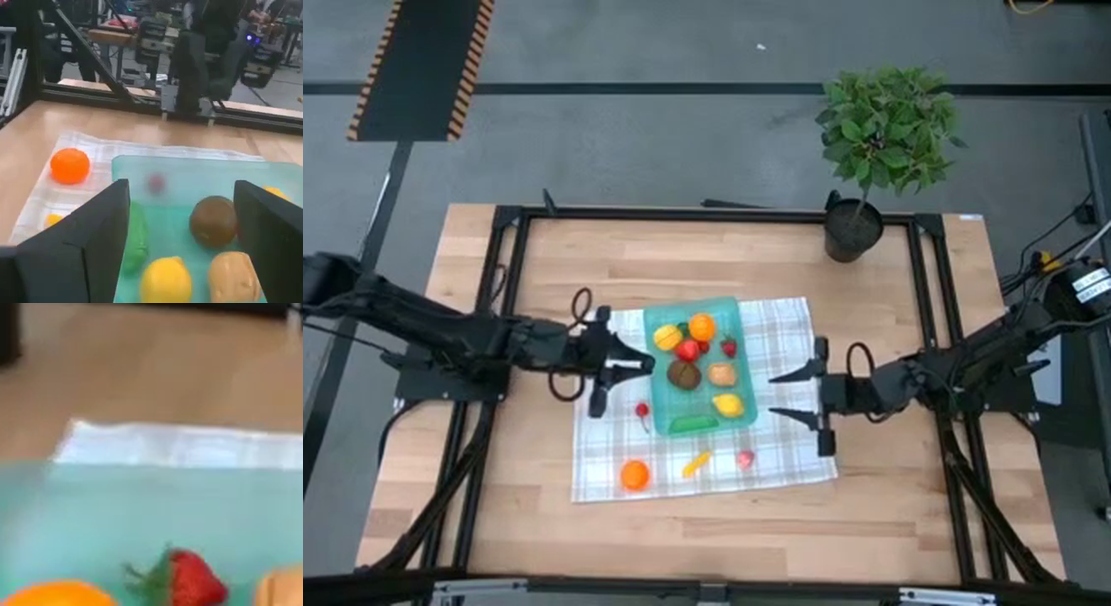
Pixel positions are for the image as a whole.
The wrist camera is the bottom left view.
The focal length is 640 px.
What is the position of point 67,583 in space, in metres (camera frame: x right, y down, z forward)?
(-0.032, 0.052, 0.272)

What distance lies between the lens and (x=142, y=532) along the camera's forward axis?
0.32 meters

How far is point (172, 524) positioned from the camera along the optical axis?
31.8 cm

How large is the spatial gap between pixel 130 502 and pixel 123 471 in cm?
1.5

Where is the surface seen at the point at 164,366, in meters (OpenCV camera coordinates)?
(0.013, -0.073, 0.563)

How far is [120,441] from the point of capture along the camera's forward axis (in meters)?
0.46

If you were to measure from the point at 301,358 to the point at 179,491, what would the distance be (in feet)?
0.98

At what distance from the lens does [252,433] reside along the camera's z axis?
45.8 centimetres

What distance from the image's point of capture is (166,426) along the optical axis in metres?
0.47

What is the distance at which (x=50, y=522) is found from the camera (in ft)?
1.04

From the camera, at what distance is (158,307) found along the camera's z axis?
679 mm

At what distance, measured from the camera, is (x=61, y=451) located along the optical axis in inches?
17.84

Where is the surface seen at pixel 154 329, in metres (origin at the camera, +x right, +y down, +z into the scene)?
(0.006, -0.115, 0.630)

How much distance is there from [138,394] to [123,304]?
0.650 feet

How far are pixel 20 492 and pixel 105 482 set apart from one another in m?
0.04

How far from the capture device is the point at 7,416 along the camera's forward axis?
0.50 meters

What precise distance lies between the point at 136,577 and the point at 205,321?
37.8 centimetres
